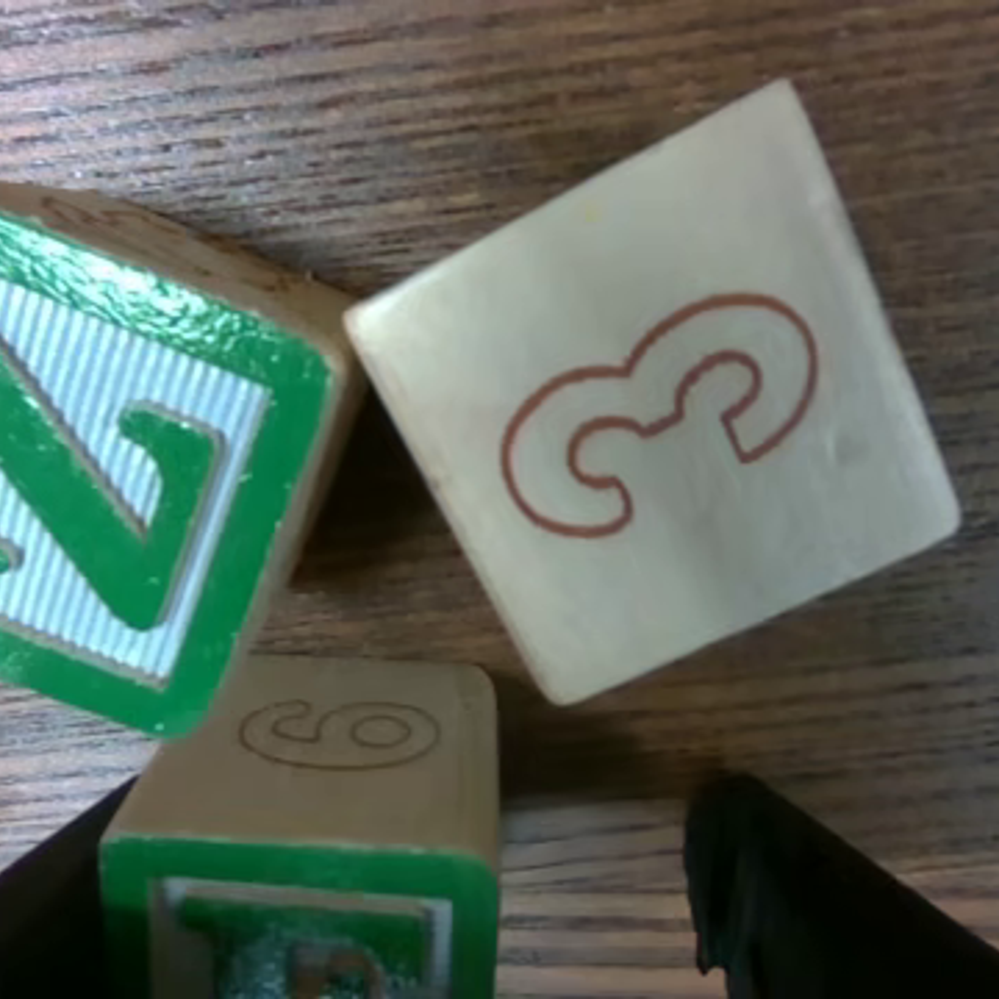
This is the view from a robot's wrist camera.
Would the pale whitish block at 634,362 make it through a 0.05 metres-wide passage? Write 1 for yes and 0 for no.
1
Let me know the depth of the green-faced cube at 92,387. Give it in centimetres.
About 5.6 centimetres.
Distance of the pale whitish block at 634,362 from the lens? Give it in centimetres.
Somewhere near 5.4 centimetres.
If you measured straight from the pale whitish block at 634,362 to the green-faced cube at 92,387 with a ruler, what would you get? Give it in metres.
roughly 0.033 metres
